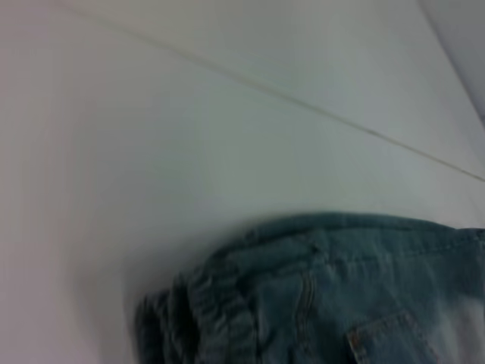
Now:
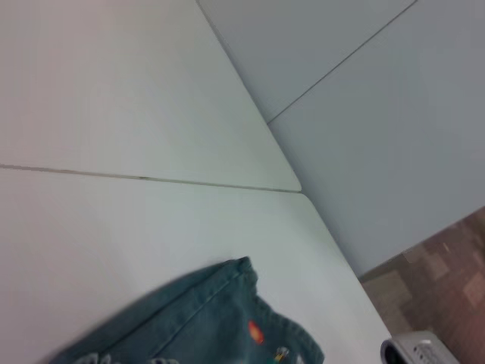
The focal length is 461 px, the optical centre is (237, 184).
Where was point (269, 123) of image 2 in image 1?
[484, 116]
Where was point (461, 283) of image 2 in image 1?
out of view
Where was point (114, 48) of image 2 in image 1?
[352, 15]
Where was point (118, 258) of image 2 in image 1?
[353, 188]
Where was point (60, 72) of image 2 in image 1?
[312, 24]
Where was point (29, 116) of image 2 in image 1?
[291, 53]
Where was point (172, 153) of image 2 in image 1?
[396, 116]
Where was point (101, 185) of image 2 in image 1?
[341, 124]
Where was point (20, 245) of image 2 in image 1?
[284, 150]
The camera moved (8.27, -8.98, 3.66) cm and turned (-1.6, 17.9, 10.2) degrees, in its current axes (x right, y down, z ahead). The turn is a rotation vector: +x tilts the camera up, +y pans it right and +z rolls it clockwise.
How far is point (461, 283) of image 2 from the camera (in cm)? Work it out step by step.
Same point in image 1: out of view, so can't triangulate
Depth by eye ≈ 388.4 cm
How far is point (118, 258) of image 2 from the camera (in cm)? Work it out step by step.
Same point in image 1: (353, 188)
Lens distortion: small
Corrected for the turn = (353, 188) rotated by (1.6, -17.9, -10.2) degrees = (205, 168)
Shift in y = 168 - 258 = -90 px
Pixels from centre = 168 - 184 = -16 px
Depth = (focal length × move down - pixels from centre × move ahead) / shift = (461 × (-8.98) - (-16) × 3.66) / (-90) = (-4139.78 - (-58.56)) / (-90) = -4081.22 / (-90) = 45.3 cm
